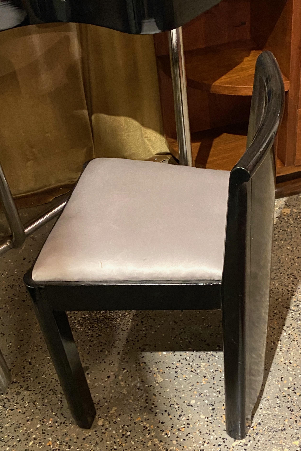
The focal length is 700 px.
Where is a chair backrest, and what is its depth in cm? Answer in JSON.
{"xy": [252, 235], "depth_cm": 128.2}
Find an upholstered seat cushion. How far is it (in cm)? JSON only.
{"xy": [138, 224], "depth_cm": 144.8}
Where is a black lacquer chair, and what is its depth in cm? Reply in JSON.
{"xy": [160, 268], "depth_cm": 136.6}
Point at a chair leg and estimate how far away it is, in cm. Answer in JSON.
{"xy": [65, 358], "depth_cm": 148.6}
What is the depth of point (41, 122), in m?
2.446
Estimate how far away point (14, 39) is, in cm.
225.3
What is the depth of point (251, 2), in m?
2.356
